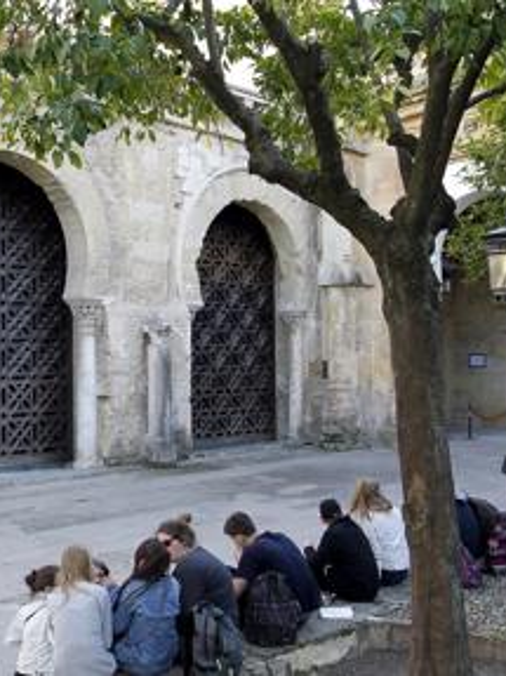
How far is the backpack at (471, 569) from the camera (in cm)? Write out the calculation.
Edge pixels: (465, 546), (470, 589)
Actual size: about 34.3 cm
Apparent size = sqrt((470 - 465)^2 + (589 - 546)^2) = 43 px
Focal length: about 840 px
Distance = focal length * actual size / apparent size = 840 * 34.3 / 43 = 670.0 cm
